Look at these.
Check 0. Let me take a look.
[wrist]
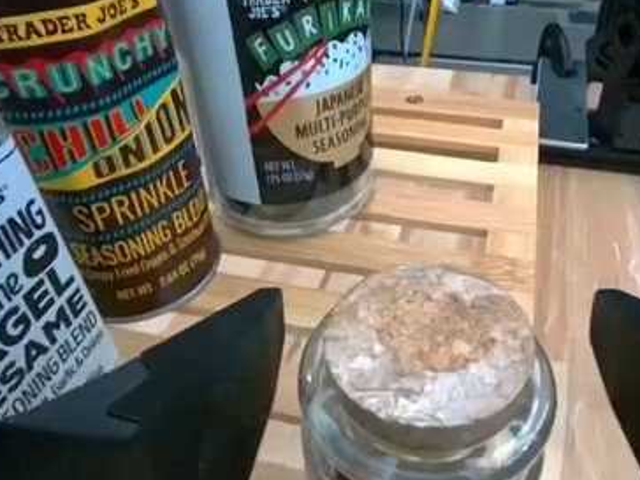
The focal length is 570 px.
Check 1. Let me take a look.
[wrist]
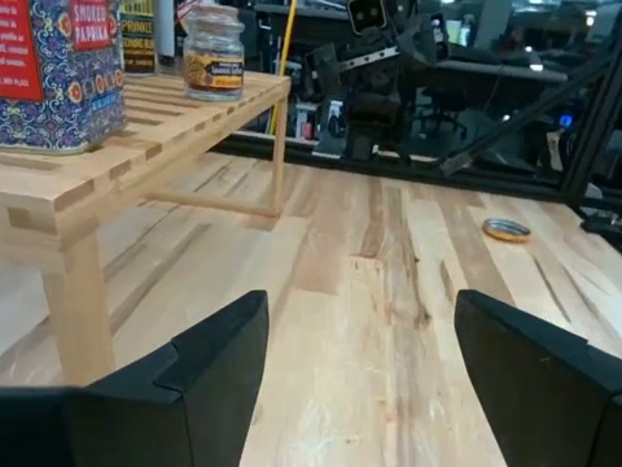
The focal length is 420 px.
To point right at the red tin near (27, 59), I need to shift 10.8 cm to the left and 6.5 cm up.
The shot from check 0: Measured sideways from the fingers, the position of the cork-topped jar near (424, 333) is 0.2 cm to the left.
